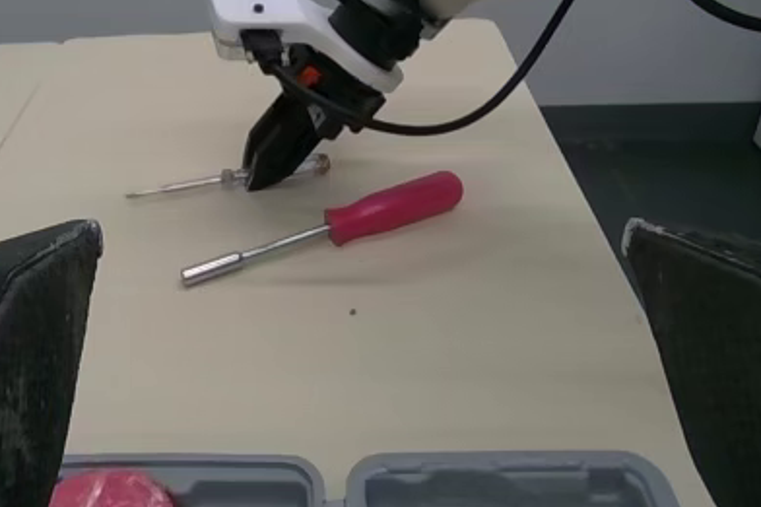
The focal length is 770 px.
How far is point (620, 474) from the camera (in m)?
0.283
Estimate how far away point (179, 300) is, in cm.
39.8
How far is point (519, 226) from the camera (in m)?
0.438
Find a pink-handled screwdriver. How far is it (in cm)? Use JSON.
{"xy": [428, 197], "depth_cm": 44.0}
